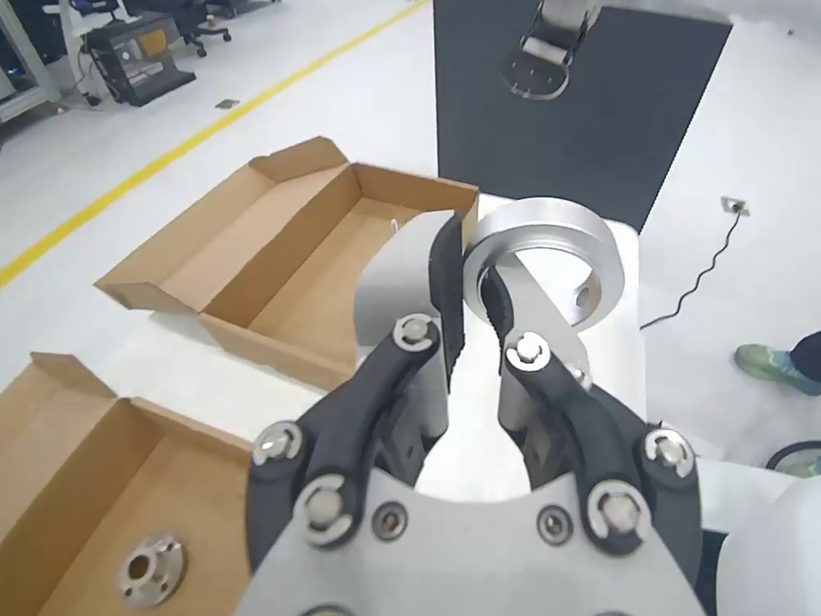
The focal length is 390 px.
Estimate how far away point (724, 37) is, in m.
0.869
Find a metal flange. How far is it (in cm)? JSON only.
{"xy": [151, 570], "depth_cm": 28.3}
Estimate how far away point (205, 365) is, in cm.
43.5
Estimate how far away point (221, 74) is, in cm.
273.3
